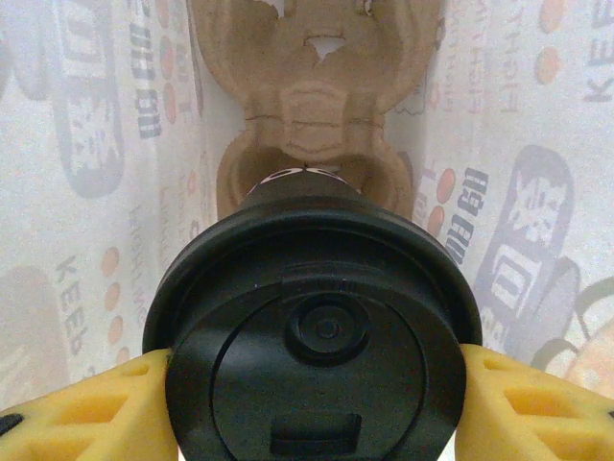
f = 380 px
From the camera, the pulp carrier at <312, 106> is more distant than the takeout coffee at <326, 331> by 99 mm.
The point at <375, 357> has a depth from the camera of 74 mm.
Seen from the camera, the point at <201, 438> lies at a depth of 79 mm.
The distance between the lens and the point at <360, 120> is 177 mm.
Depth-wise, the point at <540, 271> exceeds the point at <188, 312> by 35 mm.
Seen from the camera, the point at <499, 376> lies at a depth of 76 mm.
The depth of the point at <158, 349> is 86 mm.
